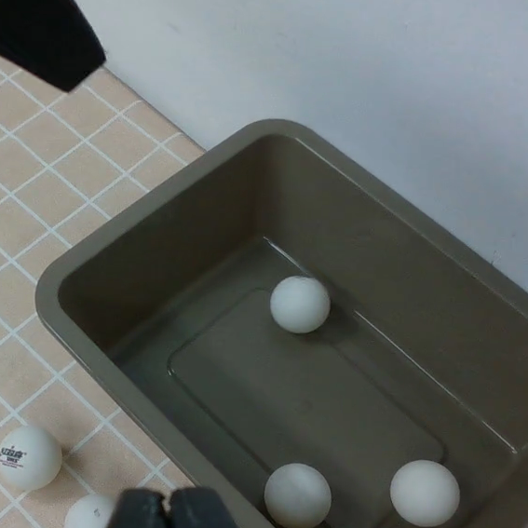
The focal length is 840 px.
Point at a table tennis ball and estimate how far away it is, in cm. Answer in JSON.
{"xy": [425, 490], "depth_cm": 50.4}
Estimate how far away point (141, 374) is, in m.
0.579
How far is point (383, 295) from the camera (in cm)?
57.8
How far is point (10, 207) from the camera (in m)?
0.653
